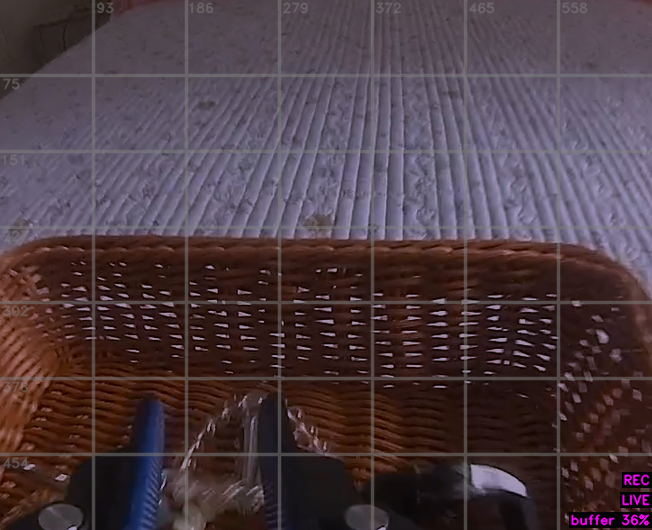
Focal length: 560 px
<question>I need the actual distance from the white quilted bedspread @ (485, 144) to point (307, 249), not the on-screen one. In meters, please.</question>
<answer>Approximately 0.243 metres.</answer>
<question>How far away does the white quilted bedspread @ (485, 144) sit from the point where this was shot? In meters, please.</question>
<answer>The depth is 0.404 metres.</answer>
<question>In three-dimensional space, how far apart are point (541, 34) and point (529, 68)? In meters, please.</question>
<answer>Approximately 0.136 metres.</answer>
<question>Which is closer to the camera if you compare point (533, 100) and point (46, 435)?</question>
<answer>The closer one is point (46, 435).</answer>
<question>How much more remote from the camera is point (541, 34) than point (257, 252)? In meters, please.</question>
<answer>Around 0.393 metres deeper.</answer>
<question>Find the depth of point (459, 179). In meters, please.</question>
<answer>Somewhere near 0.368 metres.</answer>
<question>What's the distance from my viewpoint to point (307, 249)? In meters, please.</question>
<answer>0.218 metres, roughly.</answer>
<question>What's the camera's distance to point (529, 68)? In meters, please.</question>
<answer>About 0.524 metres.</answer>
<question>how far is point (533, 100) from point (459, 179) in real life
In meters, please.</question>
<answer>Roughly 0.166 metres.</answer>
